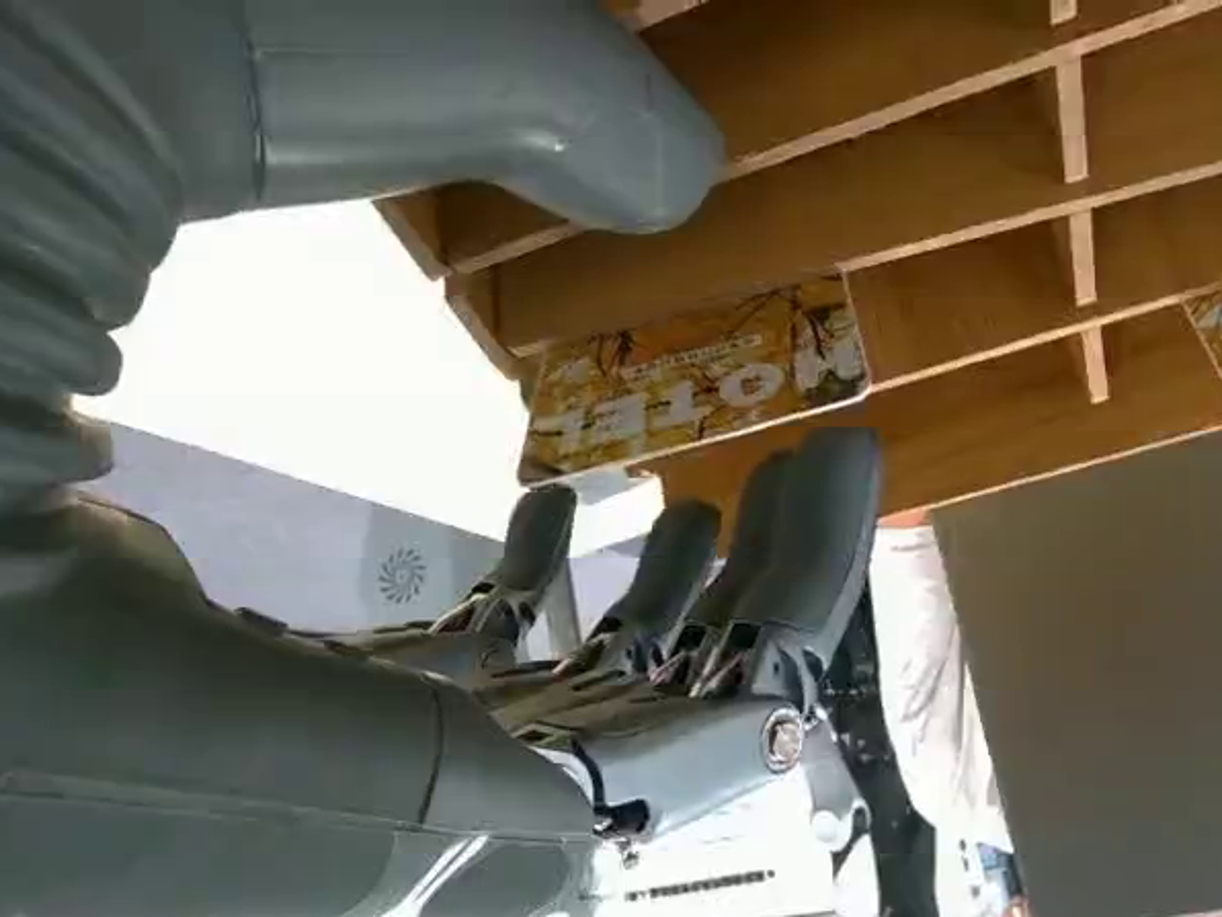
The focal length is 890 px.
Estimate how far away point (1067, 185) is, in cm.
13.7
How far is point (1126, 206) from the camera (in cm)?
15.9
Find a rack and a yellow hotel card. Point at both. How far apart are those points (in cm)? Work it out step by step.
Rack: pixel (995, 142), depth ≈ 14.2 cm
Yellow hotel card: pixel (700, 380), depth ≈ 13.8 cm
Offset in the image plane ≈ 6.1 cm
Depth offset = 14.2 - 13.8 = 0.4 cm
Straight-line distance = √(offset in the image plane² + depth offset²) = √(6.1² + 0.4²) = 6.1 cm
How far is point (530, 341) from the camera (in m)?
0.16
